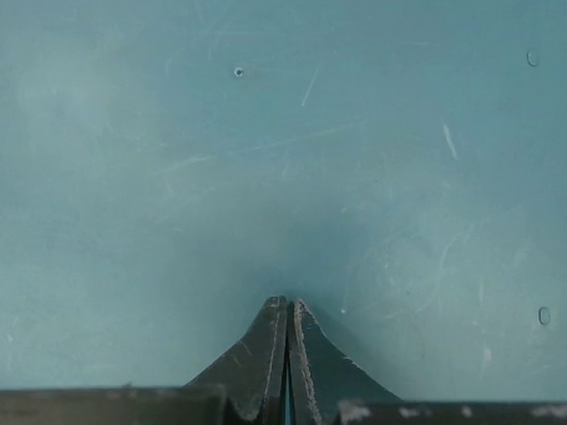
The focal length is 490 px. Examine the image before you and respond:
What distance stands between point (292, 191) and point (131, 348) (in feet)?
0.230

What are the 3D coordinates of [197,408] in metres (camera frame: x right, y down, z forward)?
(-0.006, 0.013, 0.032)

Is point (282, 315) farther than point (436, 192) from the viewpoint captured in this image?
No

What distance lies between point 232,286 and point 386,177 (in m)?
0.060

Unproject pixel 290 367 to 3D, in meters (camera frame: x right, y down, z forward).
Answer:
(0.001, 0.030, 0.093)

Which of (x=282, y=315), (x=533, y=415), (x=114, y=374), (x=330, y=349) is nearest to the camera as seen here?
(x=533, y=415)

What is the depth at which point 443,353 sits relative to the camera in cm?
15.2

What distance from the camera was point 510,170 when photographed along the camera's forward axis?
16.1 cm

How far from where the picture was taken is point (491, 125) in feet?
0.533

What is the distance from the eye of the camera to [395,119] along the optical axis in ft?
0.530

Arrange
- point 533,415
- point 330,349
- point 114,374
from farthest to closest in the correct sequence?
point 114,374 > point 330,349 > point 533,415

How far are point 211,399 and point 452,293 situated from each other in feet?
0.443

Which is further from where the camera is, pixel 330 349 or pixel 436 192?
pixel 436 192

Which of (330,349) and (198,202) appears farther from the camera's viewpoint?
(198,202)

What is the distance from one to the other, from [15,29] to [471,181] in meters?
0.155

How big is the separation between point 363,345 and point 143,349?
6.8 centimetres

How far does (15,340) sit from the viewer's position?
0.149 metres

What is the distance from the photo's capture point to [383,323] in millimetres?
152

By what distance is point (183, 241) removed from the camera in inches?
6.08

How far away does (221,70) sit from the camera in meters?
0.162

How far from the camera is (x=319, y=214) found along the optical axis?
157 millimetres

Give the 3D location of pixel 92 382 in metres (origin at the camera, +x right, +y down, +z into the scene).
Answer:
(-0.059, 0.052, 0.148)
